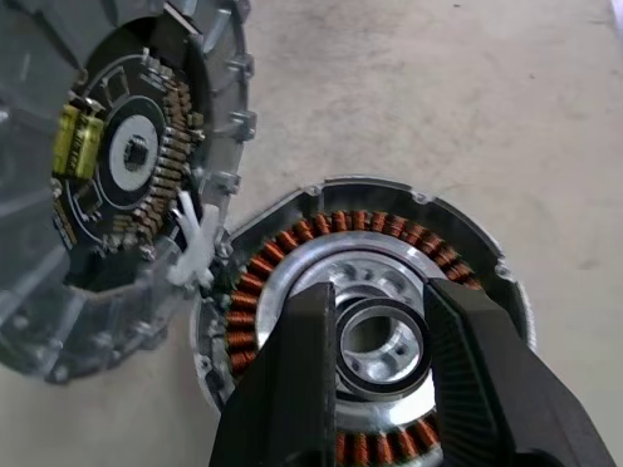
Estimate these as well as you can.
What distance is the point at (378,137) from the camera at?
Around 19.5 cm.

i need the depth for the point at (407,269)
Around 14.6 cm.

For this image, is the camera closer to the point at (386,211) or not, when compared with the point at (135,305)? (Y/N)
N.

Work out how far the point at (211,156) is from the camera's viewpoint.
Around 12.8 cm.

the depth at the point at (166,239)?
Around 12.1 cm.

The point at (221,139) closer than 20 cm to the lens? (Y/N)
Y.

